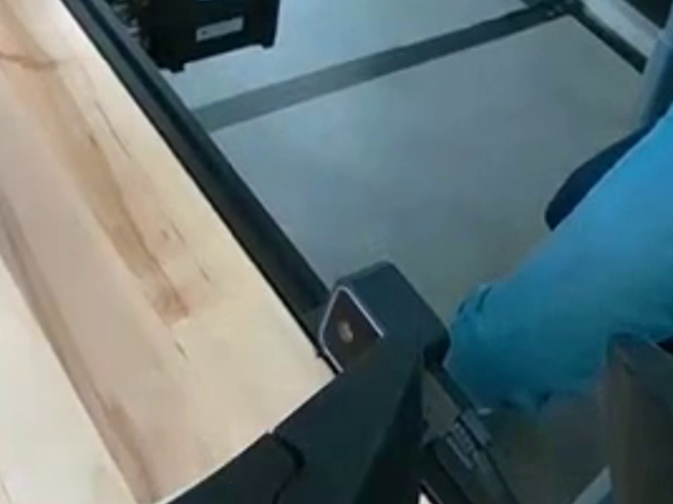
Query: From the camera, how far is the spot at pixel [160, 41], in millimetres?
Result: 737 mm
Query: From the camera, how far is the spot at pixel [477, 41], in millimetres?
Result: 2110 mm
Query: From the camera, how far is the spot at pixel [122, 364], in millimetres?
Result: 361 mm
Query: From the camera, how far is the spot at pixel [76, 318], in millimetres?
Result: 373 mm
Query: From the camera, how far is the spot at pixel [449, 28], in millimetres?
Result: 2125 mm
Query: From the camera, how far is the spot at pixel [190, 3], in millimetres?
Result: 725 mm
